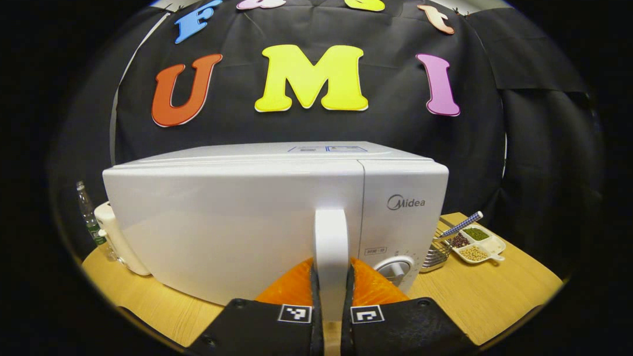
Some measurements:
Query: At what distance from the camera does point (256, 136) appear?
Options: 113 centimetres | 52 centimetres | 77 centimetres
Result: 52 centimetres
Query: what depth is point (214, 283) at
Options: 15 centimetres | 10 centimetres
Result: 15 centimetres
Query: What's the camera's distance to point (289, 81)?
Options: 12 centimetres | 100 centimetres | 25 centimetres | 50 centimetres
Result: 50 centimetres
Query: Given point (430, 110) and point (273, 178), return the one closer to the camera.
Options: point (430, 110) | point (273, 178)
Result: point (273, 178)
